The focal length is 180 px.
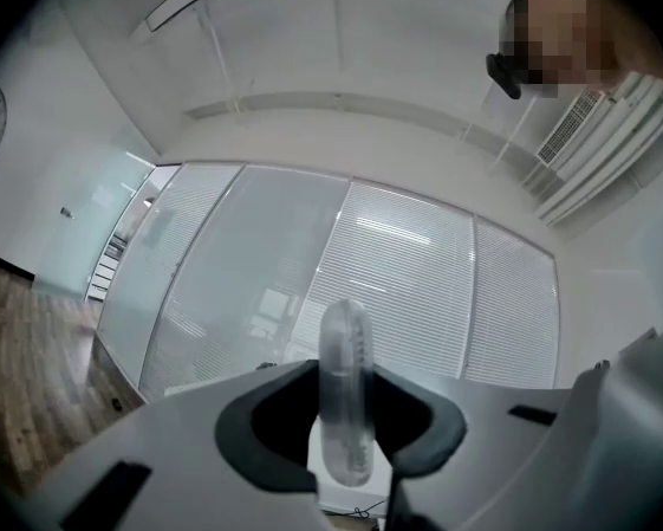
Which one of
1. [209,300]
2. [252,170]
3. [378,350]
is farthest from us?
[252,170]

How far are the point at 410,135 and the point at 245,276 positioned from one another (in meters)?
2.04

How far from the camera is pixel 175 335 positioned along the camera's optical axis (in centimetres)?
96.2

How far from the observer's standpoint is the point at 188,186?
1489mm

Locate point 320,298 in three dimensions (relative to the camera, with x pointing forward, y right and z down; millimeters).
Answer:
(1028, -63, 195)

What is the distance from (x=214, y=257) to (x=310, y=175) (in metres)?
0.99

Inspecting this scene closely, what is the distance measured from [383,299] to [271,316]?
0.67 metres

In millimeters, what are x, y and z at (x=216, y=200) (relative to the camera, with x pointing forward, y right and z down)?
(1366, -999, -578)

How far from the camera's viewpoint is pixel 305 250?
1149 mm

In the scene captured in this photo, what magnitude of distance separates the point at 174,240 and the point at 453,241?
2.22 meters

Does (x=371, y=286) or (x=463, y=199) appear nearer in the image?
(x=371, y=286)

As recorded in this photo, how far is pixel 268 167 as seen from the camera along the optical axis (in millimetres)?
1482

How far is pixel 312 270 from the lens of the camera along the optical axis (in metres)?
1.10

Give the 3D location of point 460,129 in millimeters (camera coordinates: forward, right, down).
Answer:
(1390, 1356, -1475)

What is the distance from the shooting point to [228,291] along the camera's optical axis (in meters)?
1.07

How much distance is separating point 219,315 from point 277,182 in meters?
1.11

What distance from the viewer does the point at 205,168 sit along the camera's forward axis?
1.57m

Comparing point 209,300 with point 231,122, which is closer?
point 209,300

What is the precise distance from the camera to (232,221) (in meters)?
1.27

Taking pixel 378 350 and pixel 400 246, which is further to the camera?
pixel 400 246

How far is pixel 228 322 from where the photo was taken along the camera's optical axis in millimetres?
994

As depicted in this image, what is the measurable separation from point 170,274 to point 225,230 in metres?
0.57

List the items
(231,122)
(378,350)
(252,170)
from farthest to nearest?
(231,122) → (252,170) → (378,350)
